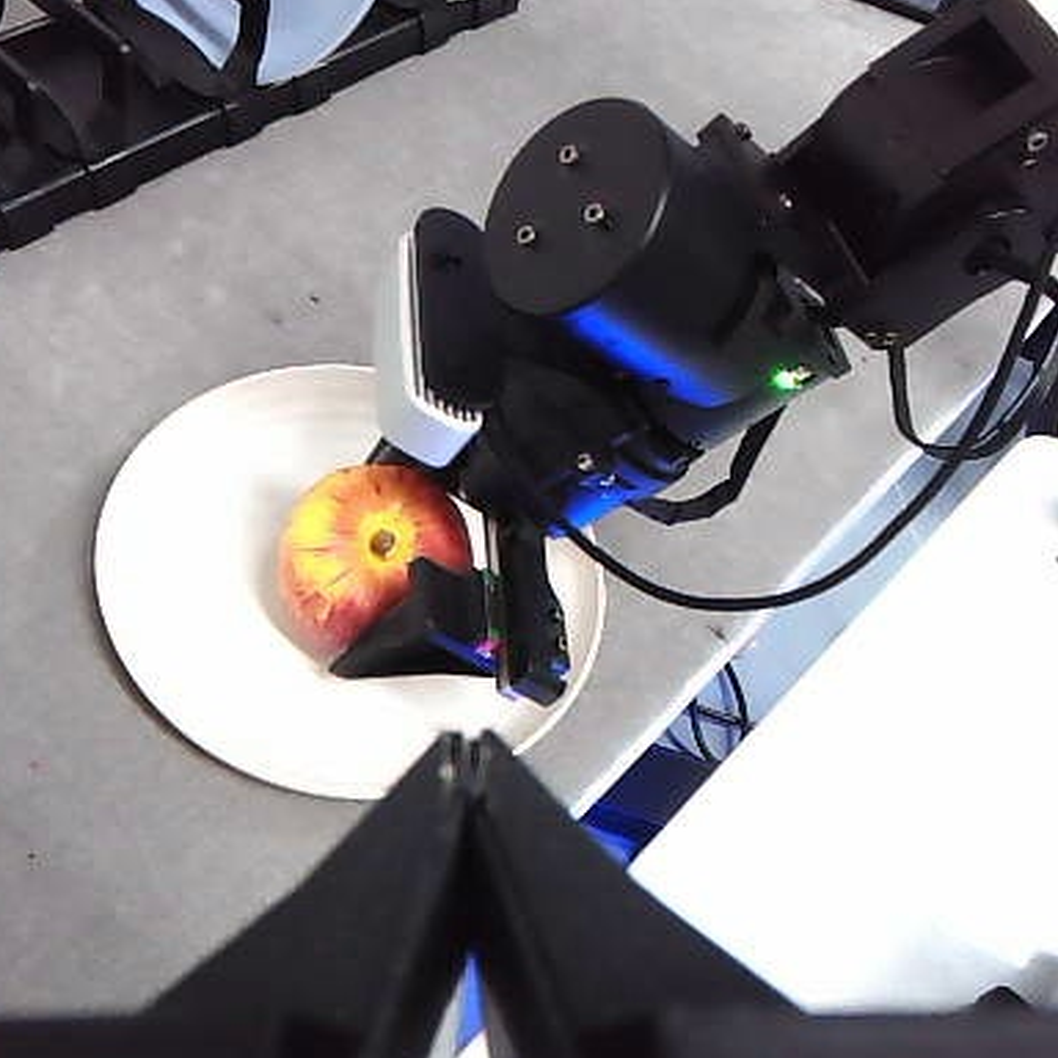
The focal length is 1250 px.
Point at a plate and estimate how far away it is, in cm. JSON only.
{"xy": [205, 491], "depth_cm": 50.7}
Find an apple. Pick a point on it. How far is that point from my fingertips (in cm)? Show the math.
Where the fingertips would meet: at (466, 772), depth ≈ 13.3 cm
Apple: at (370, 519), depth ≈ 45.6 cm
Ahead = object depth − fingertip depth = 45.6 − 13.3 = 32.3 cm
Right of the fingertips ≈ -3.5 cm
Down from the fingertips ≈ -2.7 cm
Total distance = √(ahead² + right² + down²) = √(32.3² + (-3.5)² + (-2.7)²) = 32.6 cm
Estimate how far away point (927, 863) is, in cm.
48.7
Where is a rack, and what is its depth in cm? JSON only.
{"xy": [34, 125], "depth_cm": 56.4}
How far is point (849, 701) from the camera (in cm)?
52.3
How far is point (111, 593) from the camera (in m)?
0.469
